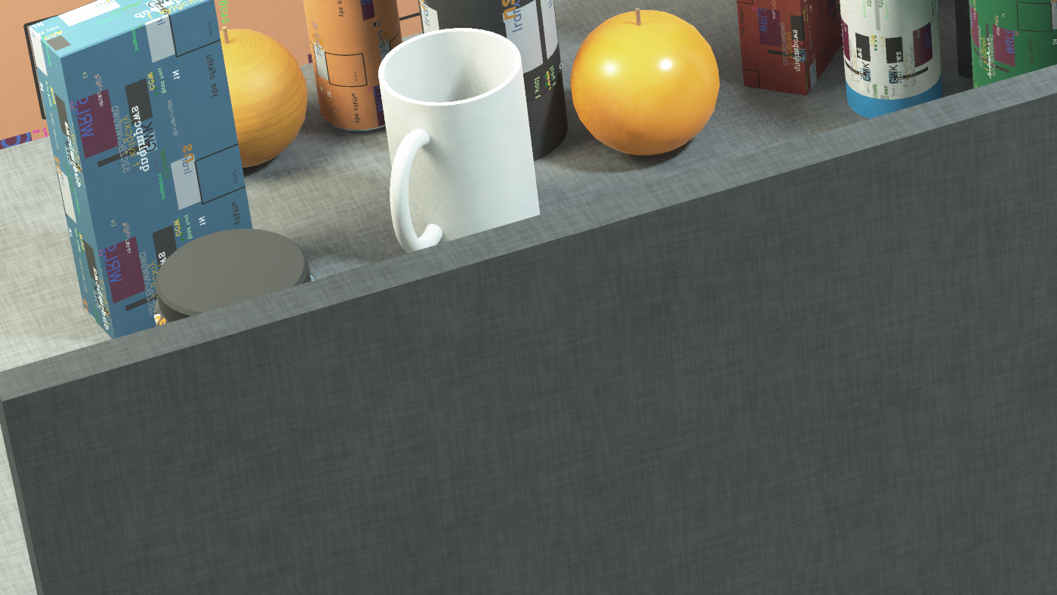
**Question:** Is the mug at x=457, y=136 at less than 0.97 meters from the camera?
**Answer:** No.

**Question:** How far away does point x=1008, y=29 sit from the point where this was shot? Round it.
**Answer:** 2.3 meters.

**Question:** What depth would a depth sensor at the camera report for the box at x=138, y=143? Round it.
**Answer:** 2.3 meters.

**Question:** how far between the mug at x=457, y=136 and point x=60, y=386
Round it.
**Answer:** 0.6 meters.

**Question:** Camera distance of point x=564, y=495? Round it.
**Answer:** 1.8 meters.

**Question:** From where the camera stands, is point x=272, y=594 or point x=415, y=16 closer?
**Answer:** Point x=272, y=594.

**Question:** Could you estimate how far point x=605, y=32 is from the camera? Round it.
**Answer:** 2.4 meters.

